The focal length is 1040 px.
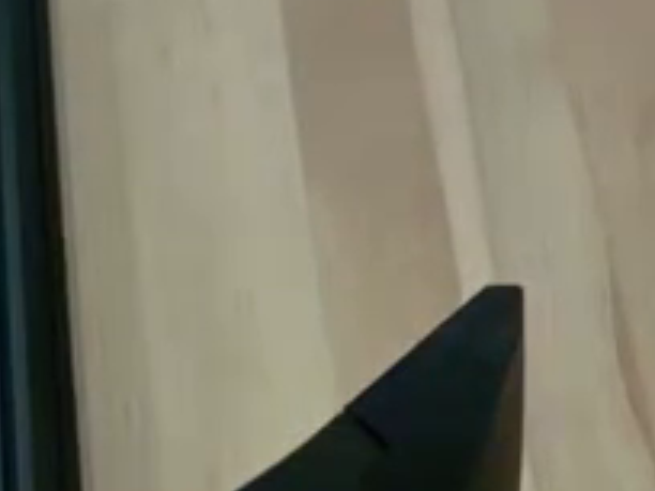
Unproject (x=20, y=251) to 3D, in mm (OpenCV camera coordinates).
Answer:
(-103, 1, 385)

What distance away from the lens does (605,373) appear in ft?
0.949

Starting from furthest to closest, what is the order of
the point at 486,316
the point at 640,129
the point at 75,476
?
the point at 75,476
the point at 640,129
the point at 486,316

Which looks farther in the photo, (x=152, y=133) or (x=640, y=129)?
(x=152, y=133)

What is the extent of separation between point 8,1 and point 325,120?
0.144 m

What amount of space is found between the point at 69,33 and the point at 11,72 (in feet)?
0.085

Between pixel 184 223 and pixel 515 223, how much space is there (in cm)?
12.1

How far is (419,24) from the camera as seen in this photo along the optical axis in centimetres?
33.7

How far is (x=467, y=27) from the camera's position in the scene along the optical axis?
327 millimetres

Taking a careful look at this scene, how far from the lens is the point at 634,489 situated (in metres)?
0.281

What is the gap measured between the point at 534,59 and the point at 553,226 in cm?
5.3

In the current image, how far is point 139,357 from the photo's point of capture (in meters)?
0.371

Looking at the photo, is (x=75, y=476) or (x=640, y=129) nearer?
(x=640, y=129)

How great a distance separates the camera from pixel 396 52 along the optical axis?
1.114ft

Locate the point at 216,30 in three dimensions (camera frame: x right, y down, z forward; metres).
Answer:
(-0.038, -0.077, 0.379)

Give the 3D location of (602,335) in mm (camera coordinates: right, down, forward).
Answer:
(78, 26, 291)

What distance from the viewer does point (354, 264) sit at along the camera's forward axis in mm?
335

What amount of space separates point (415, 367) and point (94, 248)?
0.317 m

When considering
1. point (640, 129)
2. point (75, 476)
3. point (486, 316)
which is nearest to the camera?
point (486, 316)

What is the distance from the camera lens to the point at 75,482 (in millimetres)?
373

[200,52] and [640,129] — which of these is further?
[200,52]

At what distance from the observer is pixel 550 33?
1.025ft

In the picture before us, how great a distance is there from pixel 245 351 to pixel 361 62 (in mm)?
101
